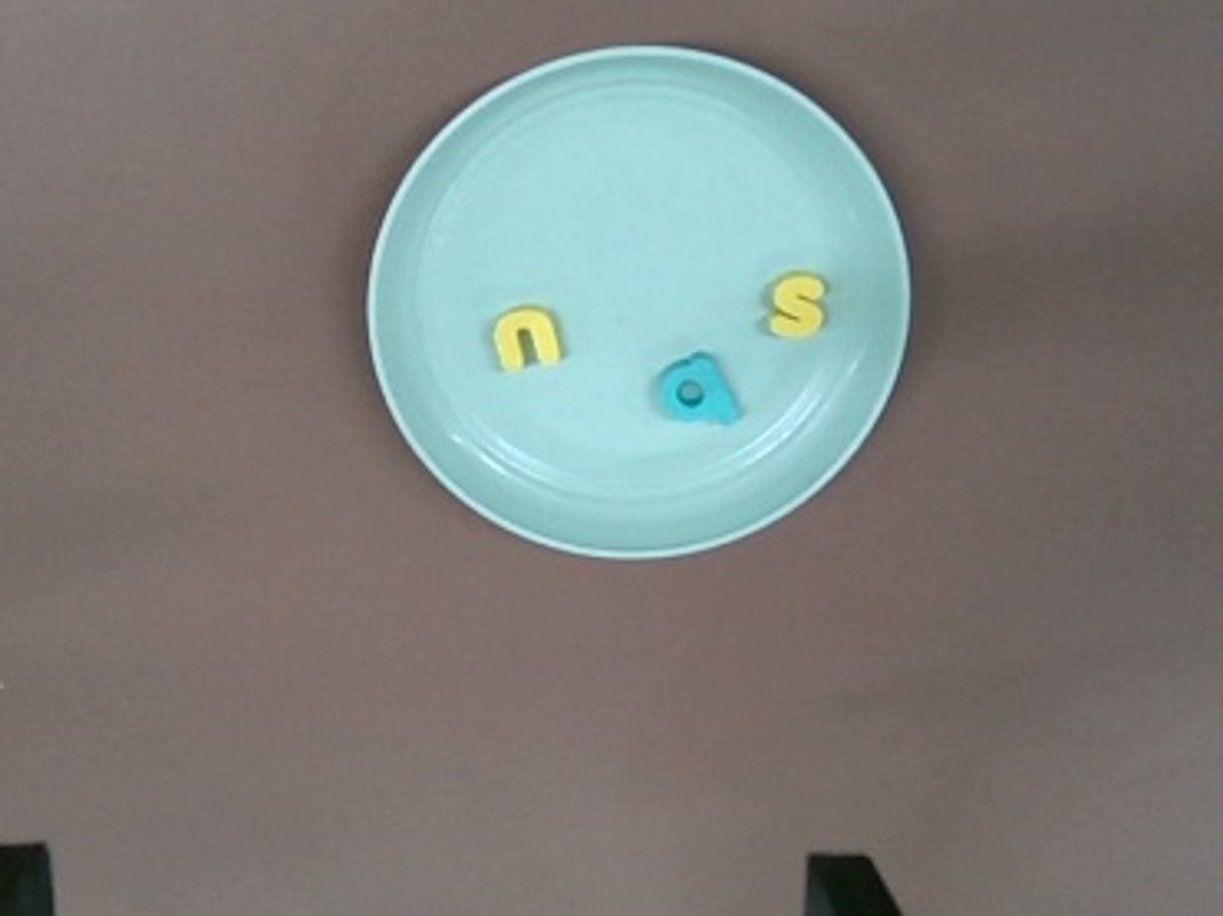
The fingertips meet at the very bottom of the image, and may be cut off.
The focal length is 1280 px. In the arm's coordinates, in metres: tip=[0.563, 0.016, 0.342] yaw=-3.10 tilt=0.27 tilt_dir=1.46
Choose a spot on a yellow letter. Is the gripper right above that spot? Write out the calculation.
Yellow letter: pixel (529, 327)
Spot straight below the gripper: (522, 237)
Gap right in the image: about 0.002 m
Gap up in the image: about -0.034 m
Image right, in the arm's axes = (cos(yaw), sin(yaw)) = (cos(-3.10), sin(-3.10)) = (-0.999, -0.042)
Image up, in the arm's axes = (-sin(yaw), cos(yaw)) = (0.042, -0.999)
Move = gap right * image right + gap up * image up = 0.002 * (-0.999, -0.042) + (-0.034) * (0.042, -0.999) = (-0.003, 0.034) m
New position = tip + move = (0.563, 0.016) + (-0.003, 0.034) = (0.560, 0.050) m
Distance to move = sqrt((-0.003)^2 + 0.034^2) = 0.034 m
Lined up (within 0.02 m)? 0.034 >= 0.02, so no
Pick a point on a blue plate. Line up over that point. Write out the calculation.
Blue plate: pixel (644, 298)
Spot straight below the gripper: (522, 237)
Gap right in the image: about 0.046 m
Gap up in the image: about -0.024 m
Image right, in the arm's axes = (cos(yaw), sin(yaw)) = (cos(-3.10), sin(-3.10)) = (-0.999, -0.042)
Image up, in the arm's axes = (-sin(yaw), cos(yaw)) = (0.042, -0.999)
Move = gap right * image right + gap up * image up = 0.046 * (-0.999, -0.042) + (-0.024) * (0.042, -0.999) = (-0.047, 0.022) m
New position = tip + move = (0.563, 0.016) + (-0.047, 0.022) = (0.516, 0.038) m
Distance to move = sqrt((-0.047)^2 + 0.022^2) = 0.052 m
Already lined up (within 0.02 m)? 0.052 >= 0.02, so no
